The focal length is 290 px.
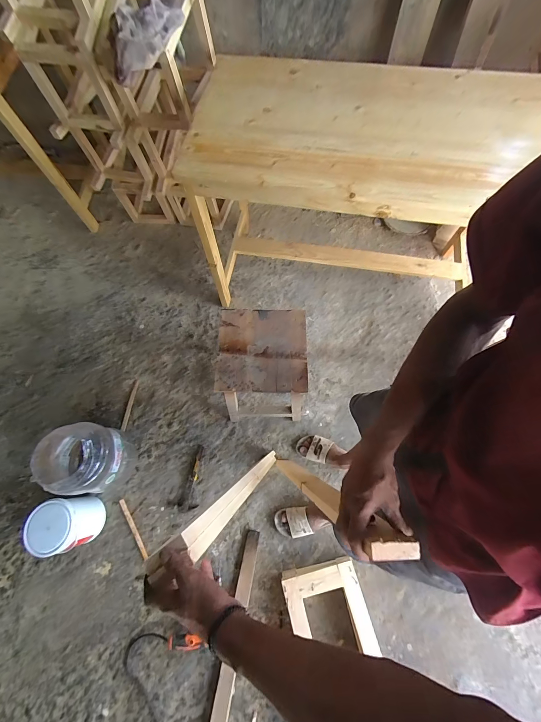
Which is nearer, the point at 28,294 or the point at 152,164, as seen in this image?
the point at 152,164

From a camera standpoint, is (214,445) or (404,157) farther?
(214,445)

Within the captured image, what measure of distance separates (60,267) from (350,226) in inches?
65.52

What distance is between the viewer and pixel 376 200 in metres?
0.791

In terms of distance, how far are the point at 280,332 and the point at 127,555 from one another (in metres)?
1.059

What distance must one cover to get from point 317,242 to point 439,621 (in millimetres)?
1762

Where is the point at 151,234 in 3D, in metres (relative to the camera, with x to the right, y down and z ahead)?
(-0.677, -0.714, 1.652)

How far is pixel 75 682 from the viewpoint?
3.335ft

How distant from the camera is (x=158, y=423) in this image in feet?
4.306

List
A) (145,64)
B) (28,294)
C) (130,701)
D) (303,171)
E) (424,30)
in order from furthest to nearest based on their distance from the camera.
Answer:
(28,294) > (424,30) > (130,701) > (145,64) > (303,171)

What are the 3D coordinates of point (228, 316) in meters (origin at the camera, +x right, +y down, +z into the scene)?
(-0.143, -0.151, 0.994)

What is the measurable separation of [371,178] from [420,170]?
0.471 ft

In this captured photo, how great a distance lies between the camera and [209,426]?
4.299 feet

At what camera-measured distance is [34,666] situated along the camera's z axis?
103.6cm

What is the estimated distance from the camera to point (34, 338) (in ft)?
4.978

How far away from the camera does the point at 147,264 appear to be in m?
1.614

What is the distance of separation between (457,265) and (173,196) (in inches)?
56.77

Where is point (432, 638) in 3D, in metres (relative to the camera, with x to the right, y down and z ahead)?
(0.571, 0.977, 1.032)

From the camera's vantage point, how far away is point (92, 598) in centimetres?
110.2

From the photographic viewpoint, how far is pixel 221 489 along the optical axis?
121.0 centimetres

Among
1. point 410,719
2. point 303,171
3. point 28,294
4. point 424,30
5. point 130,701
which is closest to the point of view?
point 410,719

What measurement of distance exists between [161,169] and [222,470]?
4.722 ft

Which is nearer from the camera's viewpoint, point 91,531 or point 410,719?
point 410,719
